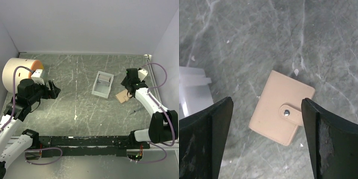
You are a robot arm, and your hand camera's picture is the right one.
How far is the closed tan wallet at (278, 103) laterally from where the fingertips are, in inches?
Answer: Right: 0.4 in
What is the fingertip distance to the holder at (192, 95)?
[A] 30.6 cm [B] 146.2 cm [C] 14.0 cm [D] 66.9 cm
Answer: C
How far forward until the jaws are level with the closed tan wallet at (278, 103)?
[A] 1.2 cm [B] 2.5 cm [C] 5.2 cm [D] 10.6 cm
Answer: C
